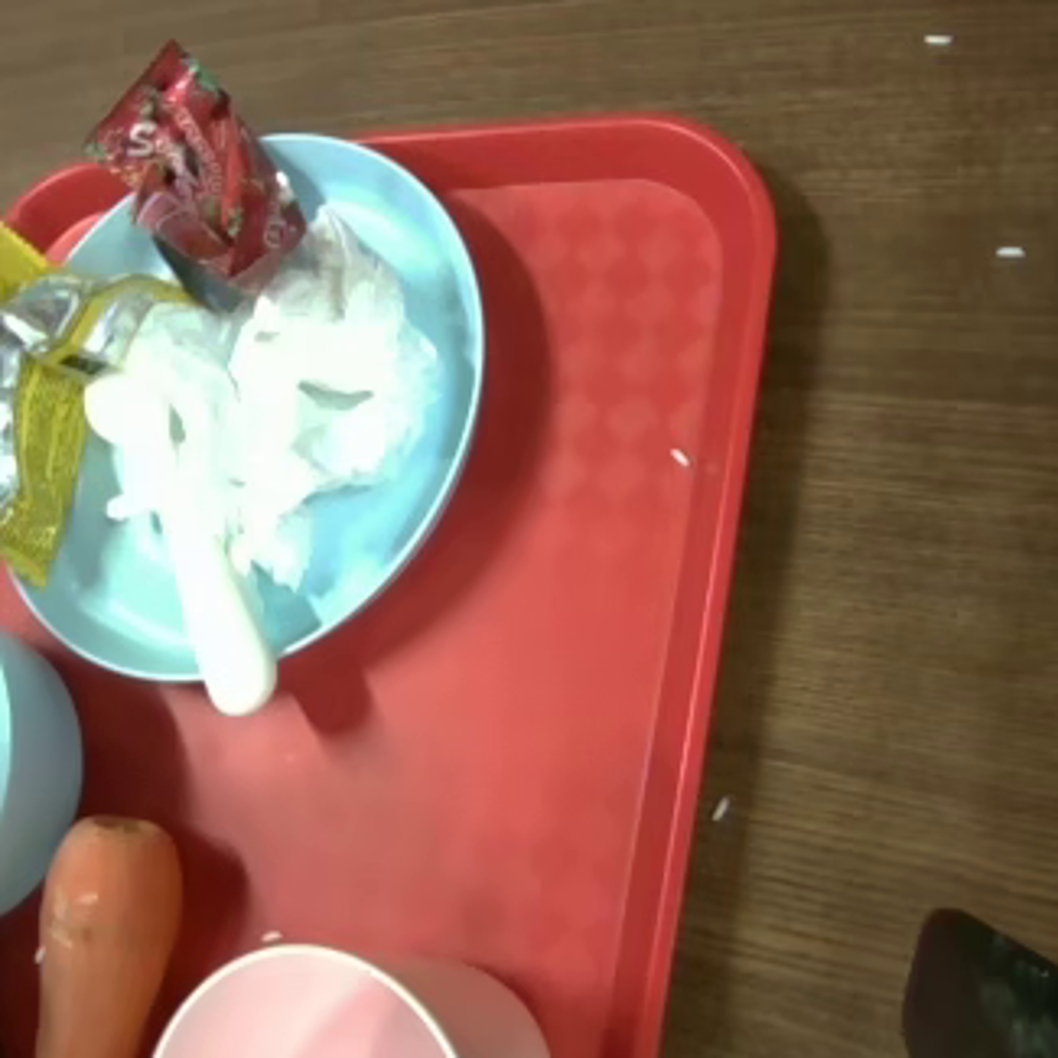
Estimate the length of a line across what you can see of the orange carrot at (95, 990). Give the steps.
True size ≈ 3.1 cm
Endpoints: (40, 985), (154, 996)
Size in pixels = √((154 - 40)² + (996 - 985)²) = 115 px
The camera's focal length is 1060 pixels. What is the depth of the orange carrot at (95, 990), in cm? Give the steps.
Distance from the camera = focal length × true size / size in pixels = 1060 × 3.1 / 115 = 28.6 cm
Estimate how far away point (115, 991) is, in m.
0.288
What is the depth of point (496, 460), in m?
0.314
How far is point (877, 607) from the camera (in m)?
0.265
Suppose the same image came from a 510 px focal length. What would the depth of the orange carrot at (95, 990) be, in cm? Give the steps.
Distance from the camera = focal length × true size / size in pixels = 510 × 3.1 / 115 = 13.7 cm
